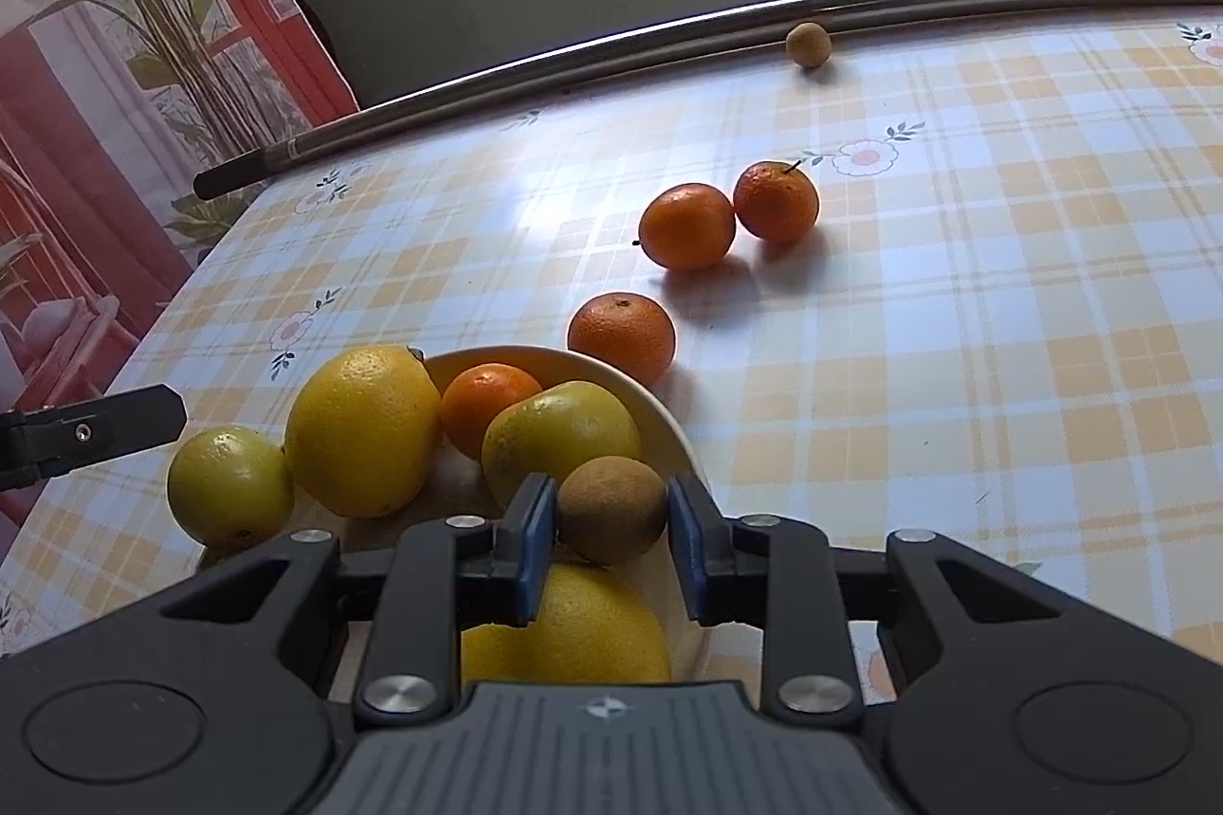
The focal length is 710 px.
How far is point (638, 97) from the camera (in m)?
0.437
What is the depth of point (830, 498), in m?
0.196
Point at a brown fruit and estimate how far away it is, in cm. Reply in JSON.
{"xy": [612, 509], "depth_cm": 12.7}
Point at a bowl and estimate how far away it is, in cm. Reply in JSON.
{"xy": [669, 426], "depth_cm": 20.0}
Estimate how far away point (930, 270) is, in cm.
24.3
